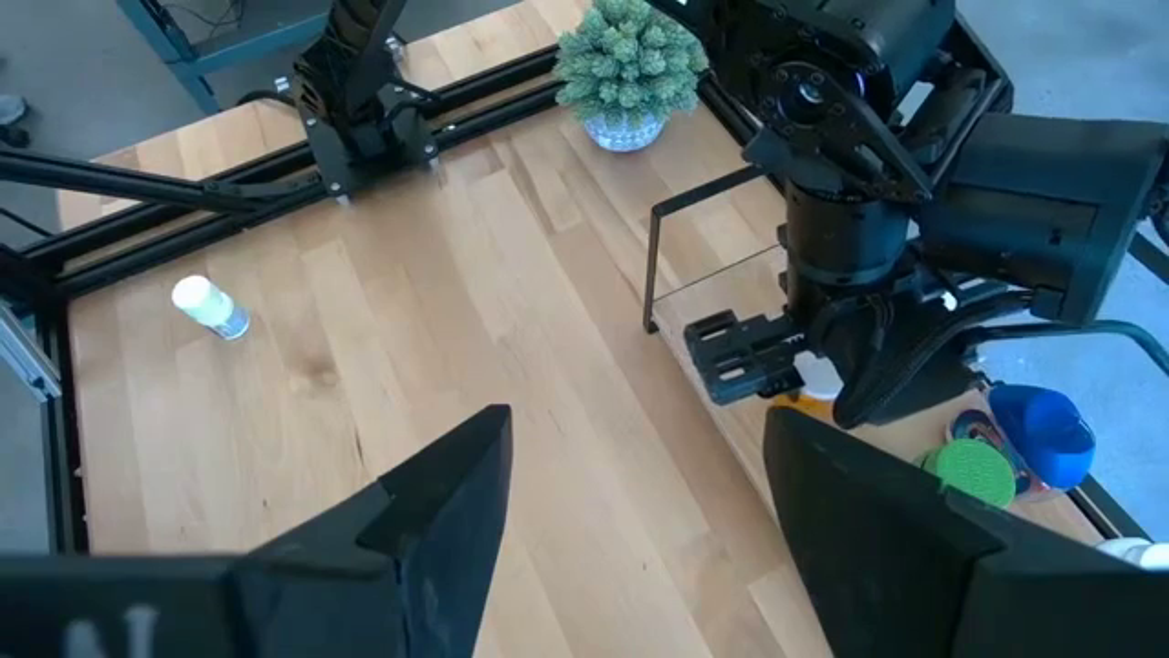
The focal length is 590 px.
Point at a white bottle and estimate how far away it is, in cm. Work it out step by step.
Position in the image: (201, 300)
Endpoints: (179, 284), (243, 332)
Apparent size = sqrt((243 - 179)^2 + (332 - 284)^2) = 80 px
Physical size: about 7.2 cm
Distance = focal length * physical size / apparent size = 590 * 7.2 / 80 = 53.1 cm
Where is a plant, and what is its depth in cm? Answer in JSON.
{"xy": [631, 64], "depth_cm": 54.4}
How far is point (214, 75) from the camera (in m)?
1.784
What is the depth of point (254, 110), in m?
0.714
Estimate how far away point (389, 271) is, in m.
0.602
